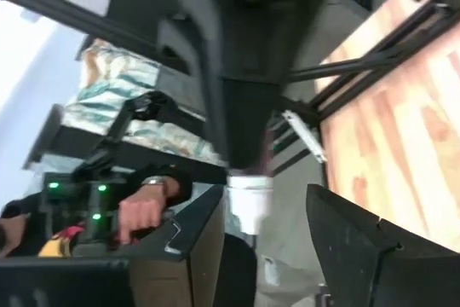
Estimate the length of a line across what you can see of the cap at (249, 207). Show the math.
Physical size: about 2.4 cm
Edge pixels: (249, 176), (249, 234)
Apparent size = 234 - 176 = 58 px
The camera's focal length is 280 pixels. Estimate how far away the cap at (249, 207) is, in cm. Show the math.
Depth = focal length * physical size / apparent size = 280 * 2.4 / 58 = 11.6 cm
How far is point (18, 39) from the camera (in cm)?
298.8
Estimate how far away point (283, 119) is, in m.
0.85
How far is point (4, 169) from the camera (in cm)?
255.9
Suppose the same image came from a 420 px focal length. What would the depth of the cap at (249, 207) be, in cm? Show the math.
Depth = focal length * physical size / apparent size = 420 * 2.4 / 58 = 17.4 cm
